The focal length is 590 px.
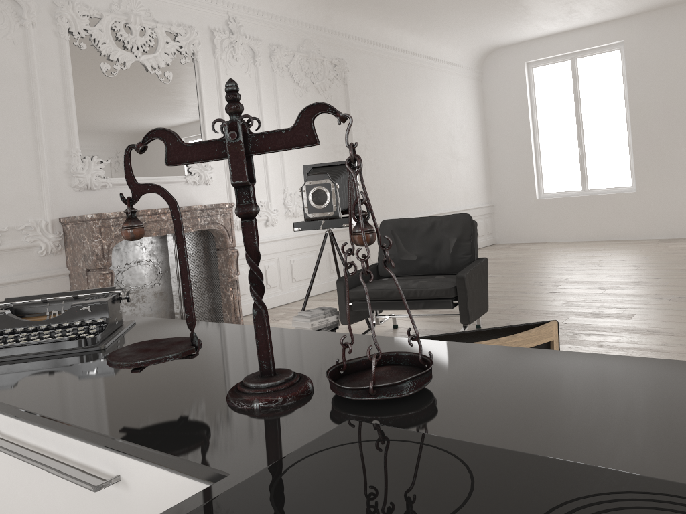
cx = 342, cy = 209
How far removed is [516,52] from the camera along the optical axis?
446 inches

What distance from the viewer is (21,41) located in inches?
188

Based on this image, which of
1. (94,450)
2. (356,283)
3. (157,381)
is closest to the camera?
(94,450)

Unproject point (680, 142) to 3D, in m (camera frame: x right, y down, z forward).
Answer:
(5.56, -1.11, 9.77)

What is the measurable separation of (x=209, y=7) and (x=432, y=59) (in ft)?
16.0

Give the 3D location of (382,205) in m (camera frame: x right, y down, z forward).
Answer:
(0.58, -0.07, 8.74)

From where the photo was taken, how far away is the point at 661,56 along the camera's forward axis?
9.85 metres

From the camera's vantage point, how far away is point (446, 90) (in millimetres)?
10589

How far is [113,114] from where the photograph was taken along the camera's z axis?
17.7 feet

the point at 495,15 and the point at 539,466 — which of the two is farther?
the point at 495,15

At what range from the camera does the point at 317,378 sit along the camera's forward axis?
0.96m

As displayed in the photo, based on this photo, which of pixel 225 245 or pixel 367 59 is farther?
pixel 367 59

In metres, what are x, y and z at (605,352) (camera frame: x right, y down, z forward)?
(1.73, 0.94, 3.92)

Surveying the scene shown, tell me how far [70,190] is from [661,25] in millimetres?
9435

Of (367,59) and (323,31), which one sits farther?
(367,59)

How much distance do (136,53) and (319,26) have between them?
9.47ft

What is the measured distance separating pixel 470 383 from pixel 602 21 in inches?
430

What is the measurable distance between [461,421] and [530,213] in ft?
36.8

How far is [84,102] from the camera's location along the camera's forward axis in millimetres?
5180

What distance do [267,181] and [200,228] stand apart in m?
1.53

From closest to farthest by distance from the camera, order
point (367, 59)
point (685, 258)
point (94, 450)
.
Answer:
point (94, 450), point (685, 258), point (367, 59)

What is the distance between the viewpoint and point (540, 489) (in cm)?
54

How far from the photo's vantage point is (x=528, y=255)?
370 inches
